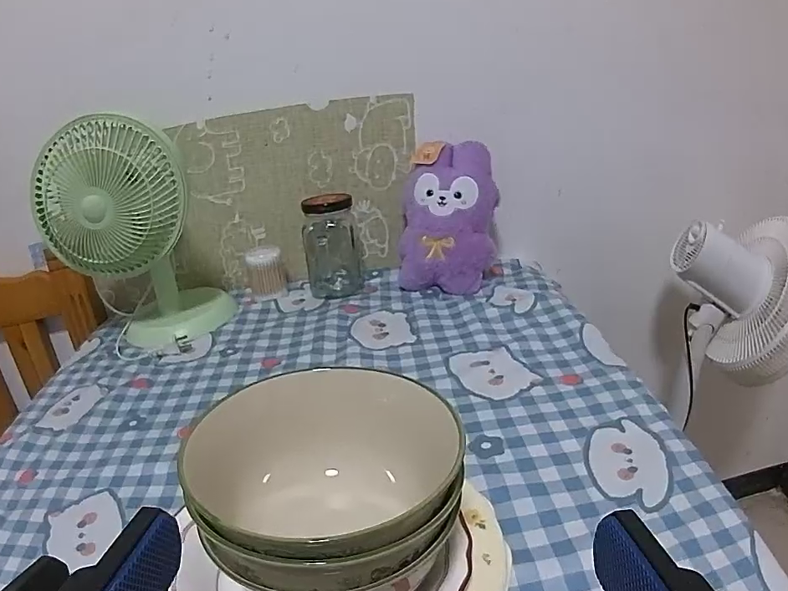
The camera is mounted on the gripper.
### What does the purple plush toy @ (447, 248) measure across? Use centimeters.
Roughly 12.0 centimeters.

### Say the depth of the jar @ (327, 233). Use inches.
Roughly 26.6 inches.

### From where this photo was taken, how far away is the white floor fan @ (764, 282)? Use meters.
Roughly 0.624 meters.

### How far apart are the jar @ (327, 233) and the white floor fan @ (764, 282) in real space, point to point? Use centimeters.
Roughly 65.9 centimeters.

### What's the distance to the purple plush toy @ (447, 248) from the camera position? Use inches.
Roughly 26.6 inches.

